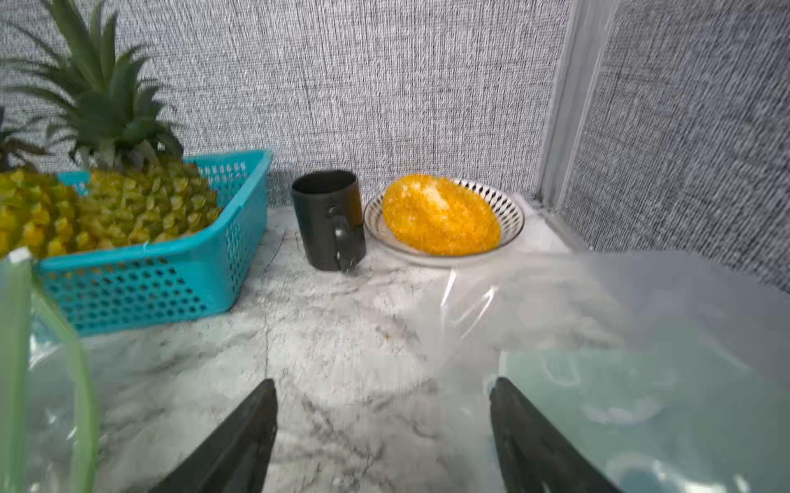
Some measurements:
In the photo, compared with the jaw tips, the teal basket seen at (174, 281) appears higher.
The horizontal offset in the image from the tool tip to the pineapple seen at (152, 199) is 0.20 m left.
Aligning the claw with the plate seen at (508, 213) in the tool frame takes 0.17 m right and 0.05 m down.
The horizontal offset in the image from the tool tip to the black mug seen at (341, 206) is 0.05 m left.
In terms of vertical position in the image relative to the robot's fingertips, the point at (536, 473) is further down.
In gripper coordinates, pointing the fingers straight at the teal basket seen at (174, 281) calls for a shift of 0.20 m left and 0.06 m down.
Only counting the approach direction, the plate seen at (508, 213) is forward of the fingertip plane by 0.29 m.
